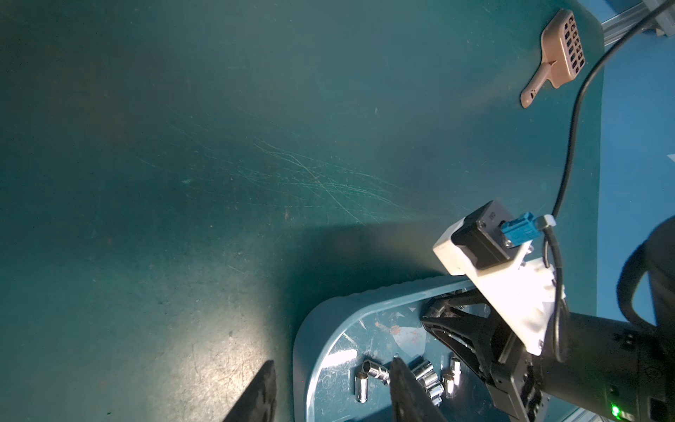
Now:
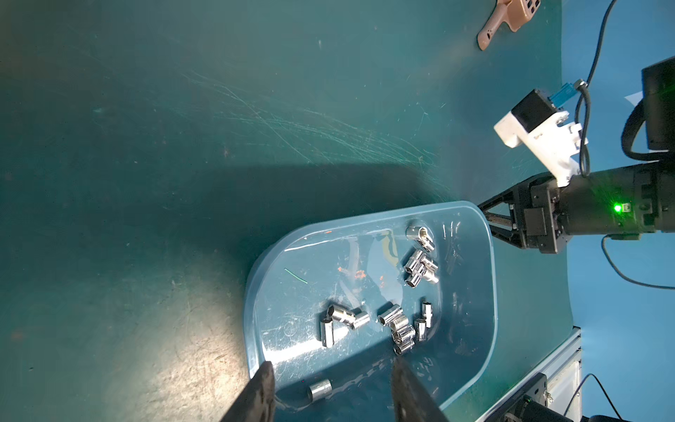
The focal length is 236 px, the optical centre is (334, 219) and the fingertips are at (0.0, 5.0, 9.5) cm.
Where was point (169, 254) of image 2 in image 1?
[231, 309]
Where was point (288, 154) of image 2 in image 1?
[340, 214]
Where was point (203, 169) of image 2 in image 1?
[266, 231]
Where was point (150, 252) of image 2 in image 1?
[215, 307]
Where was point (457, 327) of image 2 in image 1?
[480, 390]
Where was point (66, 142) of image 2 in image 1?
[158, 210]
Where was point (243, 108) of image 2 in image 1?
[304, 174]
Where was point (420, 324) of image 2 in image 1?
[449, 381]
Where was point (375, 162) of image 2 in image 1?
[417, 220]
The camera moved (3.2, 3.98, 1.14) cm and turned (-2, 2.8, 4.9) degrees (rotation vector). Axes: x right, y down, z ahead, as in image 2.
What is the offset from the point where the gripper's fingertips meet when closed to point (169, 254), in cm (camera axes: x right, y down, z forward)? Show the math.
In image 1: (231, 309)
Lens distortion: small
With the camera's turn undone = (231, 309) rotated by (2, -2.8, -4.9) degrees = (226, 311)
Disparity in x = 226 - 169 = 57 px
Pixels from centre = 226 - 334 = -108 px
Depth = (focal length * move right - pixels from centre * move ahead) / disparity = (236 * 3.2 - (-108) * 1.14) / 57 = (755.2 - (-123.12)) / 57 = 878.32 / 57 = 15.4 cm
Right of the camera ~ -10.7 cm
Down from the camera ~ 2.1 cm
Offset = (right, down, depth) - fingertips = (-10.7, 2.1, 15.4) - (0.0, 5.0, 9.5) = (-10.7, -2.9, 5.9) cm
Between the fingers? no
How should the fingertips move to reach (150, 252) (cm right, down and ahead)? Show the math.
In image 1: (215, 307)
Lens distortion: small
With the camera's turn undone = (215, 307) rotated by (2, -2.8, -4.9) degrees = (210, 310)
Disparity in x = 210 - 150 = 60 px
Pixels from centre = 210 - 334 = -124 px
Depth = (focal length * move right - pixels from centre * move ahead) / disparity = (236 * 3.2 - (-124) * 1.14) / 60 = (755.2 - (-141.36)) / 60 = 896.56 / 60 = 14.9 cm
Right of the camera ~ -11.6 cm
Down from the camera ~ 1.9 cm
Offset = (right, down, depth) - fingertips = (-11.6, 1.9, 14.9) - (0.0, 5.0, 9.5) = (-11.6, -3.1, 5.4) cm
Between the fingers? no
